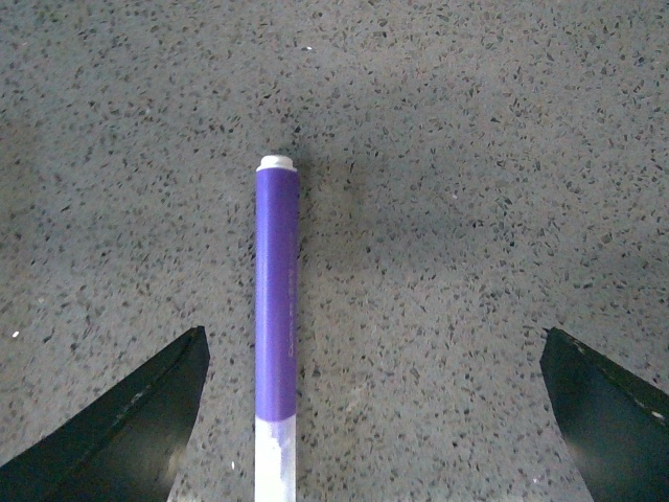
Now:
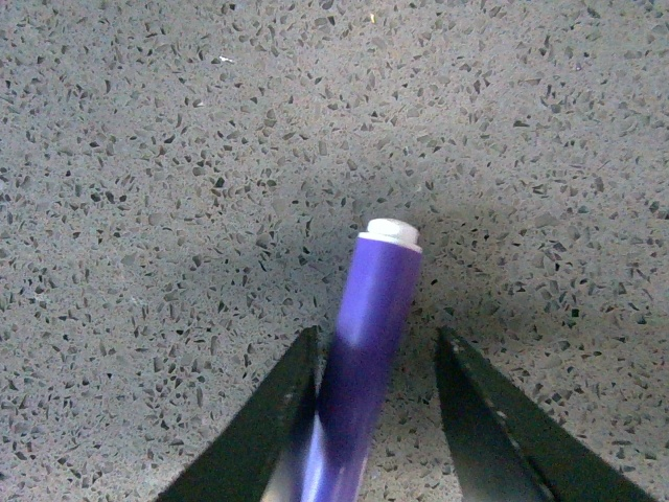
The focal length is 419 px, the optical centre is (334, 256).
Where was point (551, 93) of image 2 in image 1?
[515, 103]
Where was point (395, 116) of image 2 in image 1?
[418, 103]
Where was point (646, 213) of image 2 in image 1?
[561, 185]
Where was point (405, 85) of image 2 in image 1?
[427, 84]
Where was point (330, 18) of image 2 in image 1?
[385, 33]
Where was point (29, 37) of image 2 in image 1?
[182, 13]
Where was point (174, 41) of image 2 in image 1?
[281, 31]
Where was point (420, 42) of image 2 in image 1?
[440, 58]
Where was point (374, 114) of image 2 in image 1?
[405, 99]
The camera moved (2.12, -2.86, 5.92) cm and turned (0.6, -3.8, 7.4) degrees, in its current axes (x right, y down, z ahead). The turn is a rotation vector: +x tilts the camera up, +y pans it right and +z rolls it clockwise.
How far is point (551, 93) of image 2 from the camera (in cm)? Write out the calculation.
Match in image 1: (515, 103)
Lens distortion: small
Corrected for the turn = (515, 103) rotated by (-0.6, 3.8, -7.4) degrees = (526, 79)
Disparity in x = 526 - 551 = -25 px
Pixels from centre = 526 - 334 = 192 px
Depth = (focal length * move right - pixels from centre * move ahead) / disparity = (419 * 2.12 - 192 * 5.92) / (-25) = (888.28 - 1136.64) / (-25) = -248.36 / (-25) = 9.9 cm
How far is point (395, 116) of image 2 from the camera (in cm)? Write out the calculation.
Match in image 1: (418, 103)
Lens distortion: small
Corrected for the turn = (418, 103) rotated by (-0.6, 3.8, -7.4) degrees = (426, 94)
Disparity in x = 426 - 395 = 31 px
Pixels from centre = 426 - 334 = 92 px
Depth = (focal length * move right - pixels from centre * move ahead) / disparity = (419 * 2.12 - 92 * 5.92) / 31 = (888.28 - 544.64) / 31 = 343.64 / 31 = 11.1 cm
